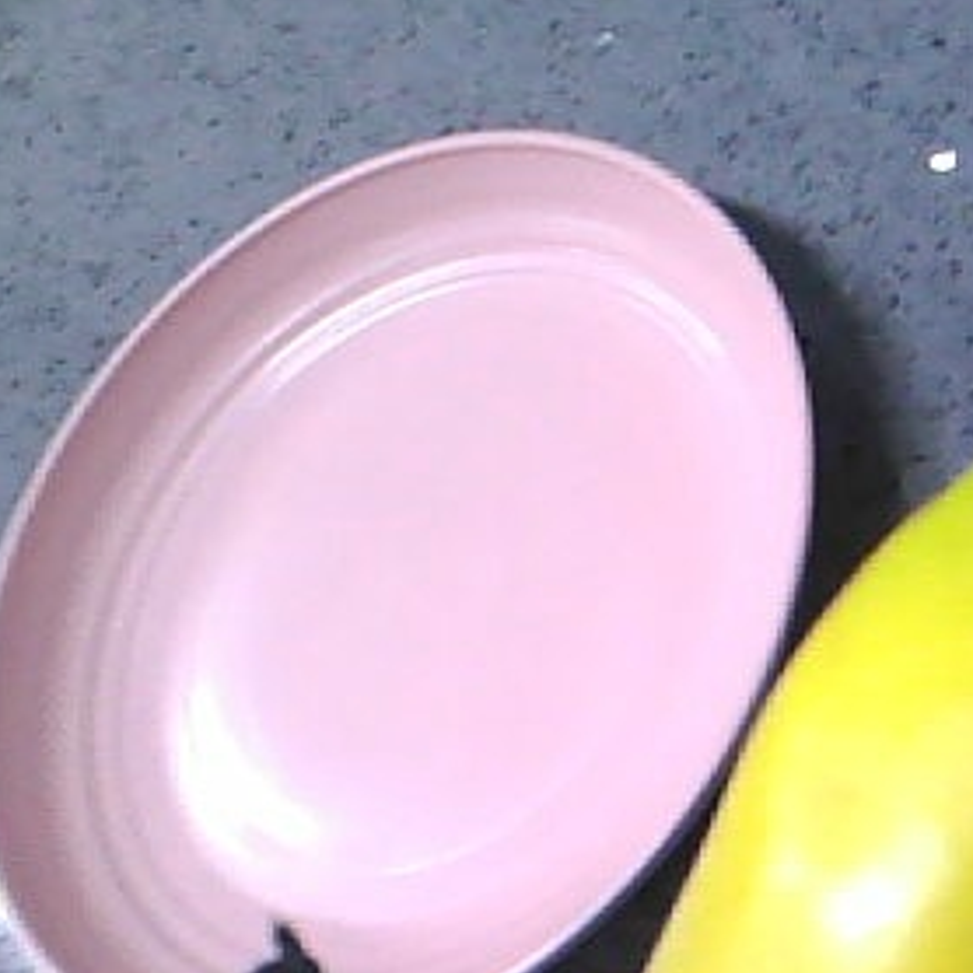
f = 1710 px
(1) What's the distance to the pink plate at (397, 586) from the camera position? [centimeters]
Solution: 36.7 centimeters
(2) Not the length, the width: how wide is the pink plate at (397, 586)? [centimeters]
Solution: 19.7 centimeters
